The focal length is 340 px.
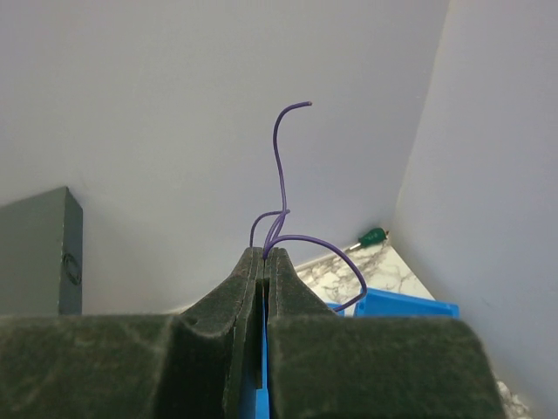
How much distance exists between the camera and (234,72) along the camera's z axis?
1.385 feet

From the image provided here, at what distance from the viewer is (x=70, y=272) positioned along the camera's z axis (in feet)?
1.18

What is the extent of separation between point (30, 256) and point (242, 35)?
1.114 ft

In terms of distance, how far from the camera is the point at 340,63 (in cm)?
46.7

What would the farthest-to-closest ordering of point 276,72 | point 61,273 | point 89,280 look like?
point 89,280
point 276,72
point 61,273

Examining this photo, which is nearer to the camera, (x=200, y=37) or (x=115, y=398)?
(x=115, y=398)

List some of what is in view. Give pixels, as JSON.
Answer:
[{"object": "thin purple cable", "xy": [279, 167]}]

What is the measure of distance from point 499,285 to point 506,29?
0.37m

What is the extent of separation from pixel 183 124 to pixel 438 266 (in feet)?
1.77

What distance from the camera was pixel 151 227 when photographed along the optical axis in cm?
53.0

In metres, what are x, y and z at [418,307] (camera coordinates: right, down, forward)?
(0.220, 0.155, 0.547)

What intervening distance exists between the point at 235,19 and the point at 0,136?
11.50 inches

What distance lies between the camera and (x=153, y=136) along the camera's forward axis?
438 millimetres

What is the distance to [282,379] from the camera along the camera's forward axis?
30 mm

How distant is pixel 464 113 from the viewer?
0.51 m

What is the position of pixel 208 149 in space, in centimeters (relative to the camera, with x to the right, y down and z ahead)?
(-10.2, -8.6, 48.0)

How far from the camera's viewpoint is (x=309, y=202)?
631mm

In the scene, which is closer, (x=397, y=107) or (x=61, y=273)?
(x=61, y=273)
